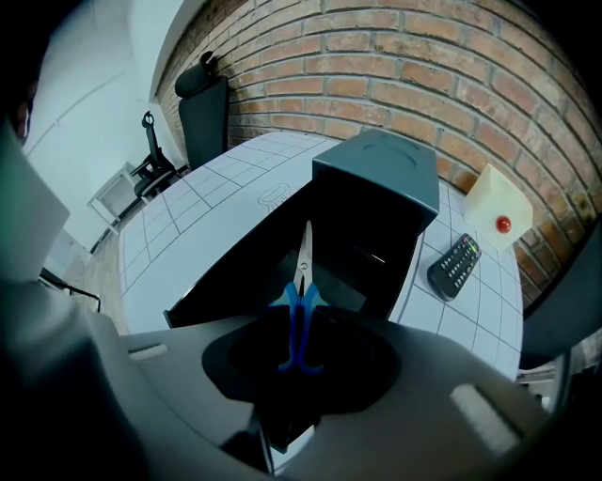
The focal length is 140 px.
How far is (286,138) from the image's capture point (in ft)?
1.274

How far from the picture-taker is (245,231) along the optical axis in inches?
7.17

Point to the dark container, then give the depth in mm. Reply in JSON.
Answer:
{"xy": [376, 178], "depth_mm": 127}

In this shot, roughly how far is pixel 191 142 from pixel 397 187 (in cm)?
100.4

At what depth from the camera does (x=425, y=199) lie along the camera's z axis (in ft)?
0.352

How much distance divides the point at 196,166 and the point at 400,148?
99.4cm

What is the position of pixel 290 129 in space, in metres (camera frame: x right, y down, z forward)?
(-0.039, -0.379, 0.422)

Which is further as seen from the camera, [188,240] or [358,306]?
[188,240]

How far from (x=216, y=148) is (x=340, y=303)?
0.760 metres

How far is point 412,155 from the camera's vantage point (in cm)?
17.0

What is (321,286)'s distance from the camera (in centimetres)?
14.5

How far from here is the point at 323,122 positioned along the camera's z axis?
0.341 meters

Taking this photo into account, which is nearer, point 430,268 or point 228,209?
point 430,268

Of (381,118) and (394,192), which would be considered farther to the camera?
(381,118)

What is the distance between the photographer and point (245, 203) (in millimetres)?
215

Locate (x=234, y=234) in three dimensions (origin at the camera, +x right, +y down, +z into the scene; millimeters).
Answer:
(-90, -4, 180)

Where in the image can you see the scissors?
(302, 290)

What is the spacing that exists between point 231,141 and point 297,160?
26.77 inches

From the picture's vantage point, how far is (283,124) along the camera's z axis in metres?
0.423
